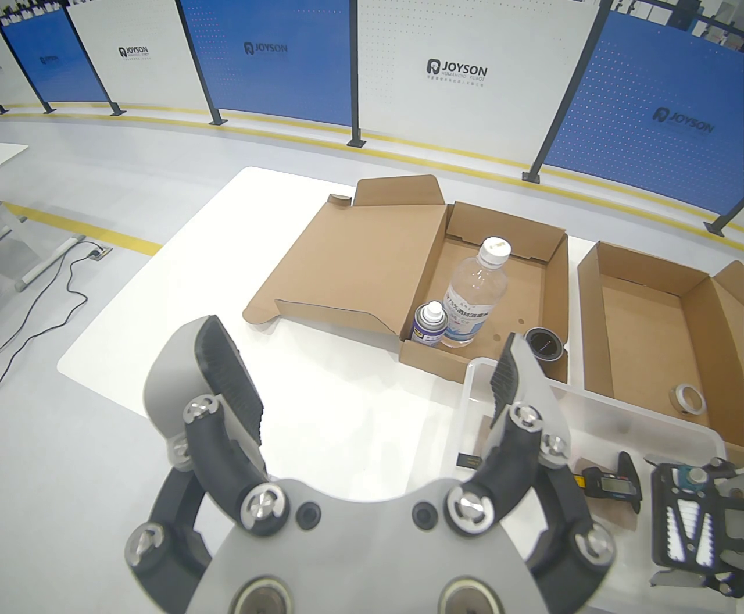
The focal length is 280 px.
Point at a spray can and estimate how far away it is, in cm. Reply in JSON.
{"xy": [429, 327], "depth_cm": 34.3}
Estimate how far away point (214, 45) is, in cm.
212.3
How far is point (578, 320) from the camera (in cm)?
46.2
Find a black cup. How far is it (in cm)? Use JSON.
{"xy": [544, 343], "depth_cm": 36.5}
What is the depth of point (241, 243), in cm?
55.9
